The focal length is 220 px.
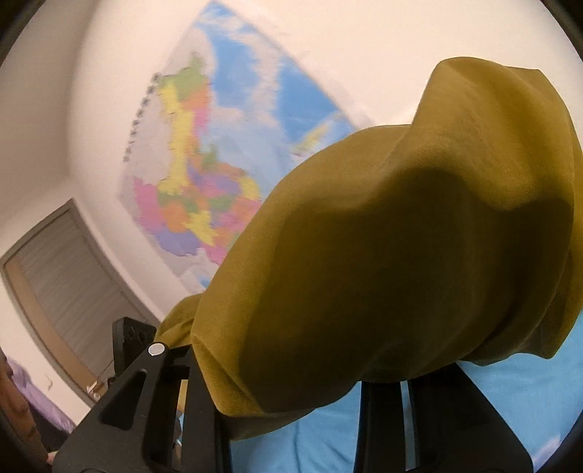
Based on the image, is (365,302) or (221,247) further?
(221,247)

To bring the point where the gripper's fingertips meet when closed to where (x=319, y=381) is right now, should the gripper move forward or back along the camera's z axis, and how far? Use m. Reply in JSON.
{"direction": "back", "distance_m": 0.065}

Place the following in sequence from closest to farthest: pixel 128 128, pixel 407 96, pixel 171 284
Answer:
pixel 407 96 < pixel 128 128 < pixel 171 284

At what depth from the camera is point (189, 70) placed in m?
0.39

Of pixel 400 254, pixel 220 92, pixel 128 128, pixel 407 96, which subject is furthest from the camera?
pixel 128 128

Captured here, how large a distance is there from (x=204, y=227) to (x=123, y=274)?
118.7 centimetres

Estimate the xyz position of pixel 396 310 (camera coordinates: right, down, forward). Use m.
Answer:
(0.031, 0.023, 0.061)

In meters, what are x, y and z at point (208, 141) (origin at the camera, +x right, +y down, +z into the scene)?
(-0.199, -0.222, 0.477)

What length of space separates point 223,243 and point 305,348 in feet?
2.08

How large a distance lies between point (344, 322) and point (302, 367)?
0.02 metres

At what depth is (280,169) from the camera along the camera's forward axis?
1.486ft

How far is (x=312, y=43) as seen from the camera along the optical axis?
287mm

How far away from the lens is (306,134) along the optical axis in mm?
390

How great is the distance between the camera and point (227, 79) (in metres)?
0.38

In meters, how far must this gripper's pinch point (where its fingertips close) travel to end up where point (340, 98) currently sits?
0.35

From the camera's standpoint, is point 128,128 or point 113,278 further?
point 113,278

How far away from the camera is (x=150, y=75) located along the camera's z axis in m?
0.43

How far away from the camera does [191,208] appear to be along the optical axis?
0.63 metres

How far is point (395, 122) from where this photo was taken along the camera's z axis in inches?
12.44

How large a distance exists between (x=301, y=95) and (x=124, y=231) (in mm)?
1118

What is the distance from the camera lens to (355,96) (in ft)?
1.05

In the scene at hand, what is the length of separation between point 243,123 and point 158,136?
31.6 centimetres

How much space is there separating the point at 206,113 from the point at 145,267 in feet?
3.23

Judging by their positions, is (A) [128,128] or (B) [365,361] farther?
(A) [128,128]

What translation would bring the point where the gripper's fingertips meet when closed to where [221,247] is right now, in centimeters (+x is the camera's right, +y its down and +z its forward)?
(-22.1, 0.1, 54.4)

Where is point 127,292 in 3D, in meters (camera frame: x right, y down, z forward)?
(-1.196, 0.413, 1.283)

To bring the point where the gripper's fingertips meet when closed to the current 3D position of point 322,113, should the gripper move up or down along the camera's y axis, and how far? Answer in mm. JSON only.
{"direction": "up", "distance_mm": 253}
